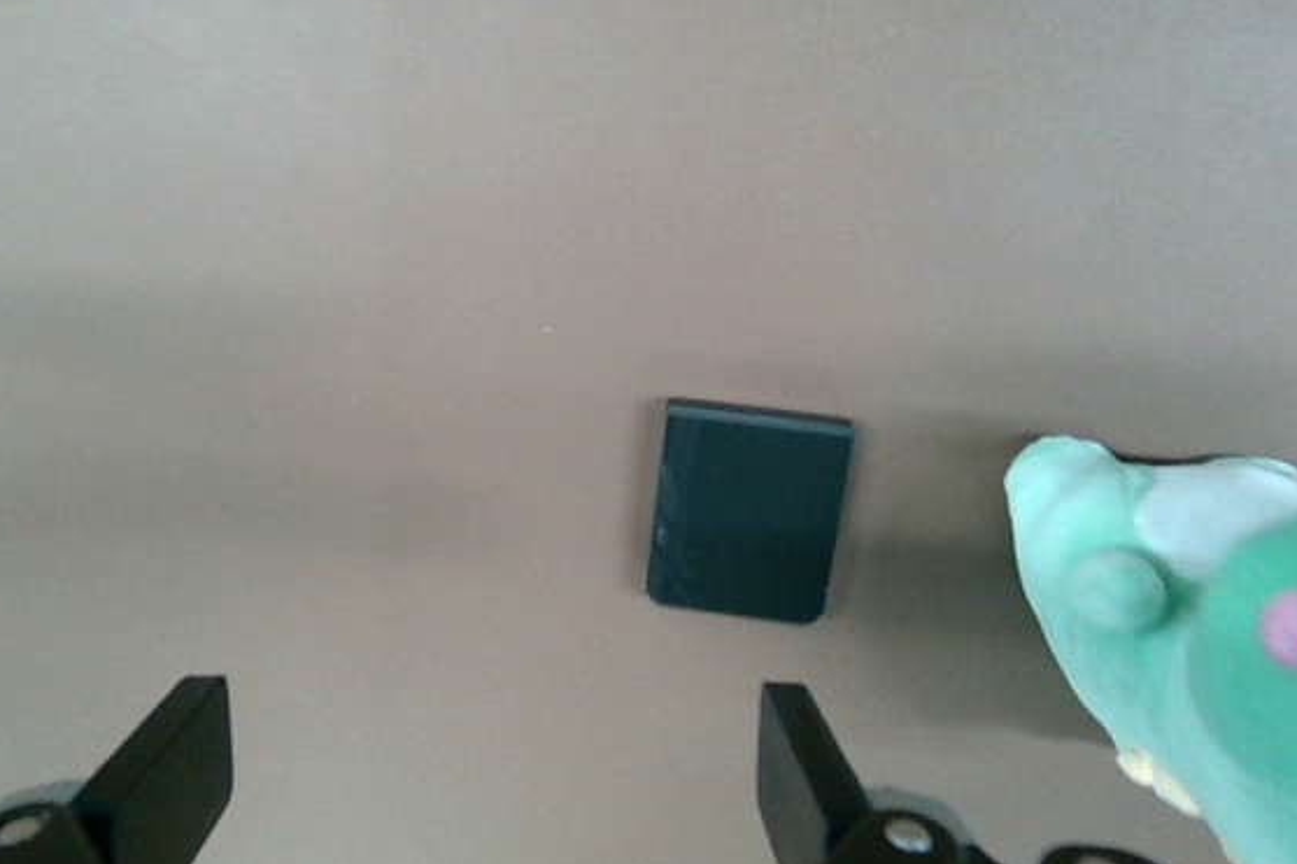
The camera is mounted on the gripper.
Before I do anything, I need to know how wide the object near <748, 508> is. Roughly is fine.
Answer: Roughly 7 centimeters.
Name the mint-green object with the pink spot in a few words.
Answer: A plush toy
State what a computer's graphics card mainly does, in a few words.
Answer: Renders images for display
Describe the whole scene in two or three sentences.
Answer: A dark, flat rectangular object lies on a plain greyish-brown surface. A mint-green plush toy with a pink spot is partly visible at the right edge. Two black gripper fingers reach in from the bottom.
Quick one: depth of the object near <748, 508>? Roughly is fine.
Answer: About 35 centimeters.
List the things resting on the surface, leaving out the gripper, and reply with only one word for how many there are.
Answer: Two
